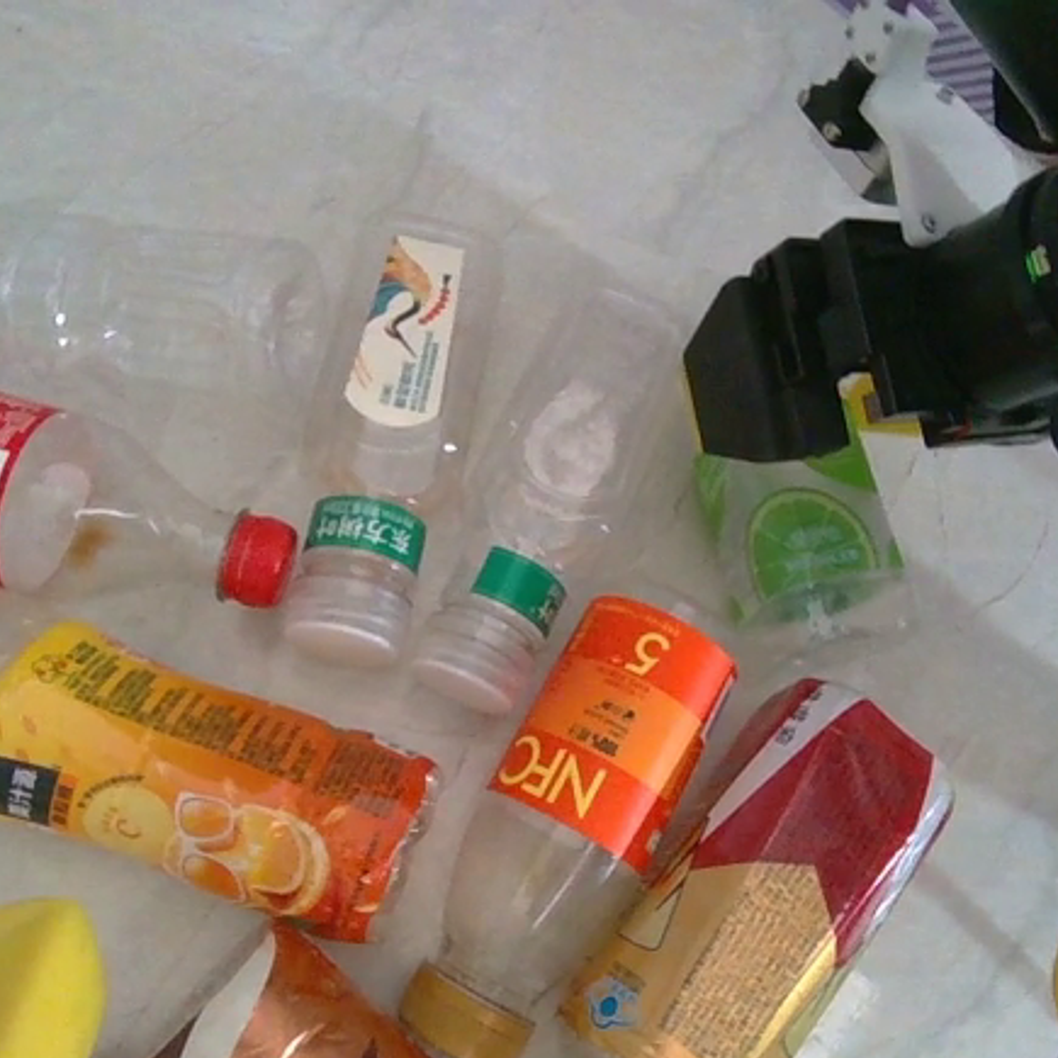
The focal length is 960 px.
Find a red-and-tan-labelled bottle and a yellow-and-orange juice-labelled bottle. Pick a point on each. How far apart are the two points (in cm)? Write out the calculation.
Red-and-tan-labelled bottle: pixel (779, 901), depth ~ 28.4 cm
Yellow-and-orange juice-labelled bottle: pixel (195, 784), depth ~ 26.6 cm
Offset across the image ~ 17.1 cm
Depth offset = 28.4 - 26.6 = 1.8 cm
Total distance = sqrt(offset across the image**2 + depth offset**2) = sqrt(17.1**2 + 1.8**2) = 17.2 cm
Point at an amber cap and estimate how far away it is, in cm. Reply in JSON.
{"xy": [468, 1022], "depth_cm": 27.6}
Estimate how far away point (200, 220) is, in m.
0.399
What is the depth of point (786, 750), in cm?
30.5
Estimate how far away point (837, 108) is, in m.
0.300
